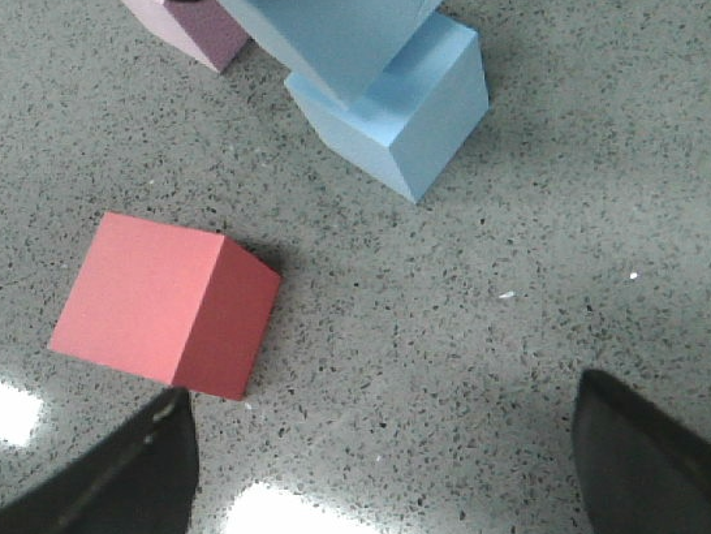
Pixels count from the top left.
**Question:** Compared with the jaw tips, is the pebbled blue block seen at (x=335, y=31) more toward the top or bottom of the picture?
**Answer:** Top

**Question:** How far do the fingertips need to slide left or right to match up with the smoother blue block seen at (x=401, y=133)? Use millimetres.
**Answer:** right by 5

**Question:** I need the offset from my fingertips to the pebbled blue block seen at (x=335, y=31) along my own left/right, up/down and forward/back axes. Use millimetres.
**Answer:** left by 18, up by 64 and forward by 122

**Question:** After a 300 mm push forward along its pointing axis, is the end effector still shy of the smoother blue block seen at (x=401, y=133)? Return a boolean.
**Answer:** False

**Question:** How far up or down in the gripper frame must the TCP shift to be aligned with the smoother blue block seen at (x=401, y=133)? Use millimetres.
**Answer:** up by 25

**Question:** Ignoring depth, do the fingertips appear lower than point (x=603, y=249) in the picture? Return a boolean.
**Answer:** True

